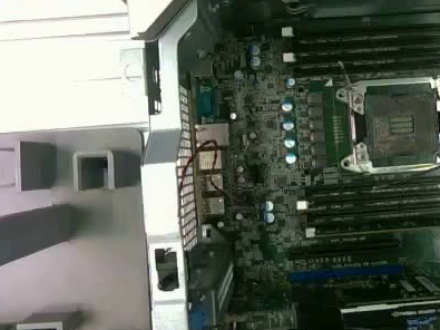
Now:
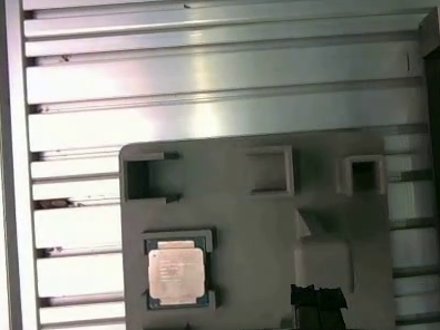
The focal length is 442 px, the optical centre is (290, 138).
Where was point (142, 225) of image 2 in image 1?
out of view
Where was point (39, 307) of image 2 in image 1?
out of view
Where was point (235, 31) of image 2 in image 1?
[2, 30]
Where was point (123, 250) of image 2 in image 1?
out of view
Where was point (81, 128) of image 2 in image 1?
out of view
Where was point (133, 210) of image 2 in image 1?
out of view
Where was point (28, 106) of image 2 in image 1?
out of view
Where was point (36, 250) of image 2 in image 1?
out of view
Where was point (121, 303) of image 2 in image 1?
out of view
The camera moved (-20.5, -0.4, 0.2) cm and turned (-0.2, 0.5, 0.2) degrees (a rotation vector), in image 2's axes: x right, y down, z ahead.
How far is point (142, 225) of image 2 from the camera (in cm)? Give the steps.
Match in image 1: out of view, so can't triangulate
Depth ≈ 35.5 cm
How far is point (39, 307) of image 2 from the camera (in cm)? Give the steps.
Match in image 1: out of view, so can't triangulate
Depth ≈ 35.9 cm
